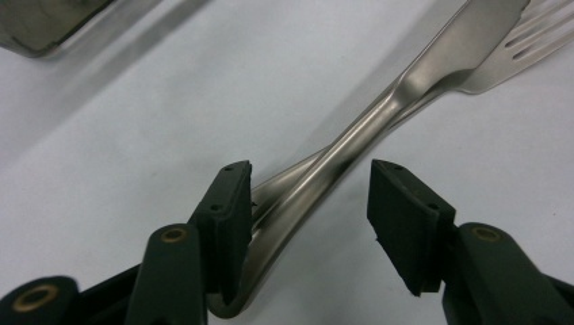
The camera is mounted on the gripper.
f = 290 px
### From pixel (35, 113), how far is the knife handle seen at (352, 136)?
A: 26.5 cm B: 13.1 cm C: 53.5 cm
B: 13.1 cm

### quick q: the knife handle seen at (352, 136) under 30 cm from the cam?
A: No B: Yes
B: Yes

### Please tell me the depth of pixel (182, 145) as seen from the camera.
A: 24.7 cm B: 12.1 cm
B: 12.1 cm

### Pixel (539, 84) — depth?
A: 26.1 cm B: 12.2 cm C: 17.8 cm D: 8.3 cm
B: 12.2 cm

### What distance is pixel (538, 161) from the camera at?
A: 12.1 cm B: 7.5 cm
A: 12.1 cm

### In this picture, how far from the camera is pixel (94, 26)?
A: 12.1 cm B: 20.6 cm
A: 12.1 cm

